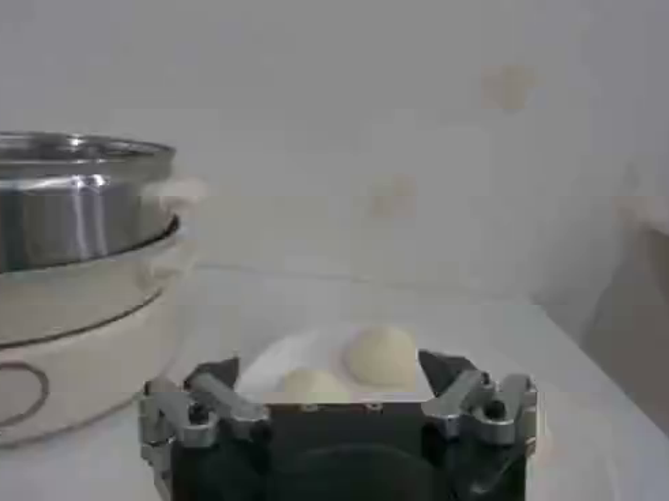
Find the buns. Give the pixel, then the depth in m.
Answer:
(383, 357), 0.490 m

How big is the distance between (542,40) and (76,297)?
674mm

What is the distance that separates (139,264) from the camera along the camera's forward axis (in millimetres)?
365

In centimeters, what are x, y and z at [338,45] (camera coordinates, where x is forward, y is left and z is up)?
(65.7, -0.5, 30.1)

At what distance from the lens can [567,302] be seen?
2.479 ft

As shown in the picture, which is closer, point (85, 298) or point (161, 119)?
point (85, 298)

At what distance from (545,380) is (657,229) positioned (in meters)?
0.360

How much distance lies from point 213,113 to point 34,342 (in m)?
0.474

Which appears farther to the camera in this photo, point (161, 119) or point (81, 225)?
point (161, 119)

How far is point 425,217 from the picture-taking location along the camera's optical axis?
72.3 centimetres

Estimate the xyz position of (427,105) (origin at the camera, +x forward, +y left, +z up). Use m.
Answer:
(0.675, -0.137, 0.216)

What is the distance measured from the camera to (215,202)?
730mm

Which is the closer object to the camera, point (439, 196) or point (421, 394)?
point (421, 394)

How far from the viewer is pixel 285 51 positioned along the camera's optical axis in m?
0.664

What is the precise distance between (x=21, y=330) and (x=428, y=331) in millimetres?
454

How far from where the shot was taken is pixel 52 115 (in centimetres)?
71.3

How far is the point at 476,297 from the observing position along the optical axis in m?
0.728

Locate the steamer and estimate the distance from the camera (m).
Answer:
[14, 204], 0.288 m

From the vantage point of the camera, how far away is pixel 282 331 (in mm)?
565
